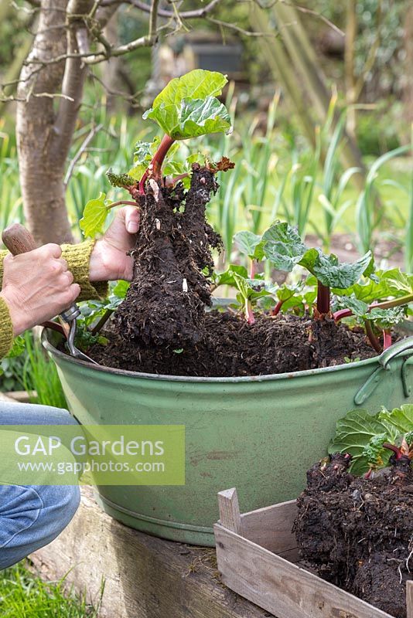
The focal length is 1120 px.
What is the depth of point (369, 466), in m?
1.536
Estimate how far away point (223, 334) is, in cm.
171.3
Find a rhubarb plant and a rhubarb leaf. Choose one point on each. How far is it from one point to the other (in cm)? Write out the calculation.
Rhubarb plant: pixel (157, 155), depth: about 159.8 cm
Rhubarb leaf: pixel (191, 106), depth: about 154.5 cm
Gap in the image plane: about 7.8 cm
Depth gap = 159.8 - 154.5 = 5.3 cm
Straight-line distance = sqrt(gap in the image plane^2 + depth gap^2) = sqrt(7.8^2 + 5.3^2) = 9.4 cm
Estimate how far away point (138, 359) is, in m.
1.648
